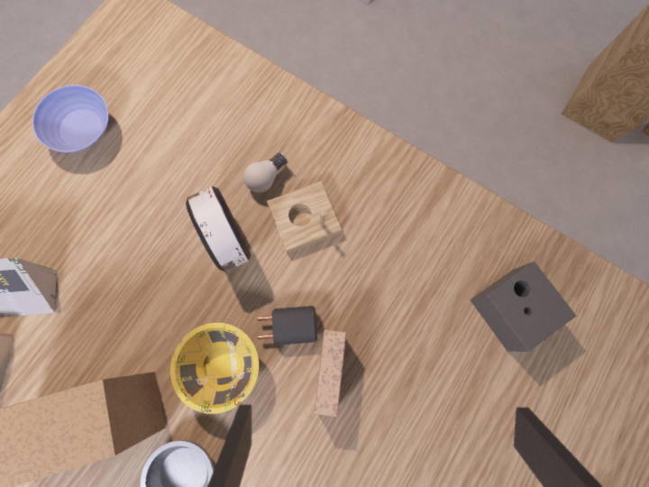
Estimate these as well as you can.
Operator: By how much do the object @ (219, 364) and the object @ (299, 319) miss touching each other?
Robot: Approx. 14 millimeters
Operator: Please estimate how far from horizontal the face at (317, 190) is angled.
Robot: Approx. 0 degrees
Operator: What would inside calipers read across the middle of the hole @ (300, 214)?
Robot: Approx. 26 millimeters
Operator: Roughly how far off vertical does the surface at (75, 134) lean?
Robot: Approx. 90 degrees
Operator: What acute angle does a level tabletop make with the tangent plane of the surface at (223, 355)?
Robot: Approx. 0 degrees
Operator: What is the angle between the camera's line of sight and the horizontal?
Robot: Approx. 76 degrees
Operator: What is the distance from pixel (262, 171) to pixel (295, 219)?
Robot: Approx. 65 millimeters
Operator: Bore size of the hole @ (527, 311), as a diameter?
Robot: Approx. 8 millimeters
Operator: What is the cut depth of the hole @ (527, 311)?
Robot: Approx. 7 millimeters
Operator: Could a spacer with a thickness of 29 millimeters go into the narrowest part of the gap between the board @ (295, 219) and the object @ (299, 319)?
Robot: Yes
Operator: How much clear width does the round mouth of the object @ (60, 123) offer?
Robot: Approx. 80 millimeters
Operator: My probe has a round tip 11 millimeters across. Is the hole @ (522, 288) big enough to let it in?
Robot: Yes
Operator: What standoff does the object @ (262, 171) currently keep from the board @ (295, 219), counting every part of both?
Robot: Approx. 12 millimeters
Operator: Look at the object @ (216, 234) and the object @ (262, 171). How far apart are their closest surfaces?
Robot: Approx. 30 millimeters
